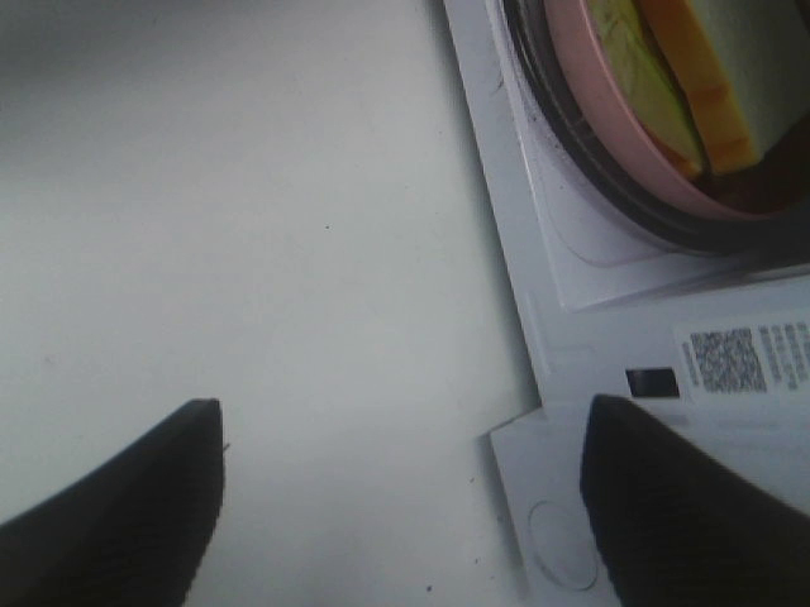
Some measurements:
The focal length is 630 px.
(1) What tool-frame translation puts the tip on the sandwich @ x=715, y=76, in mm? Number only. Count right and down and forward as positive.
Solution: 138, -56, 185
